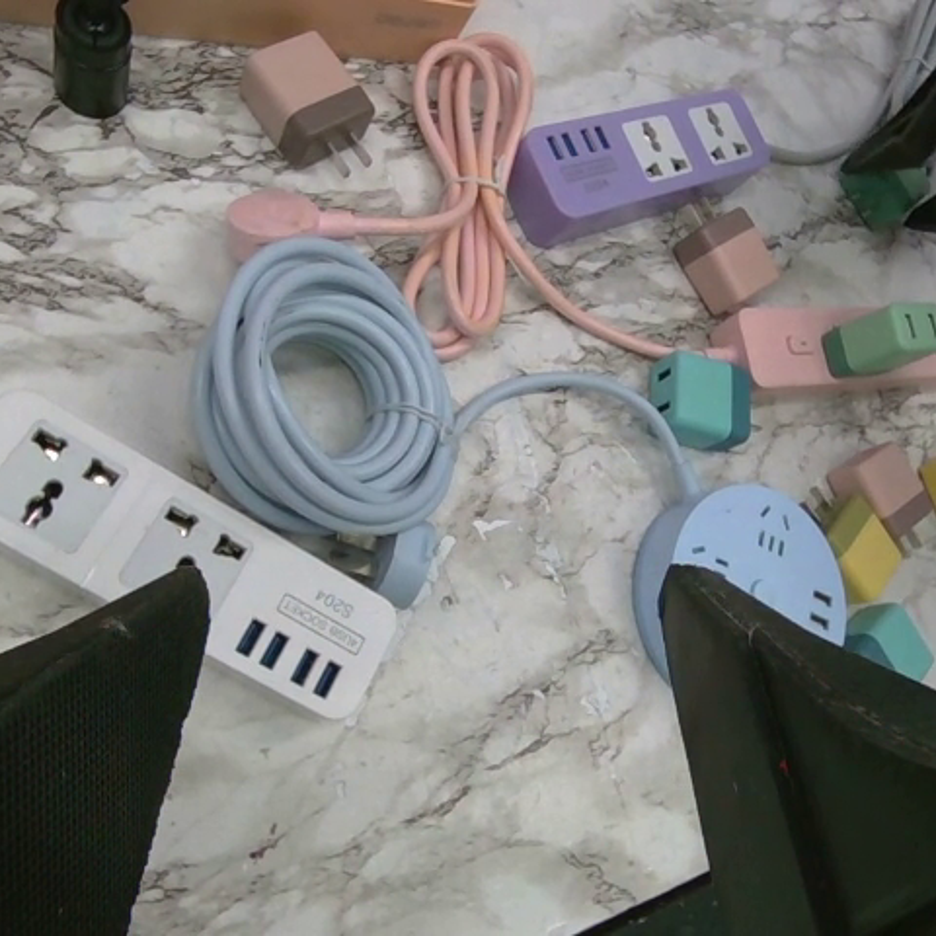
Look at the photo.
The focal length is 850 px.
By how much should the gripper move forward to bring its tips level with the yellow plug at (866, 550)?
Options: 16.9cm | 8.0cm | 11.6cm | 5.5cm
16.9cm
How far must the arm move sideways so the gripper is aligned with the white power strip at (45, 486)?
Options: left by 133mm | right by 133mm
left by 133mm
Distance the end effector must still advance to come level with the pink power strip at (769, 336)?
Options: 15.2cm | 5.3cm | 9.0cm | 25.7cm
25.7cm
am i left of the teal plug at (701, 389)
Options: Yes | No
Yes
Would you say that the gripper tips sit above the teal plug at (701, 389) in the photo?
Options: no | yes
no
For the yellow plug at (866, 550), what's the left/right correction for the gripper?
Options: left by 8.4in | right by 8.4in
right by 8.4in
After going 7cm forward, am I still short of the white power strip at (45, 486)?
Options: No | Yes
Yes
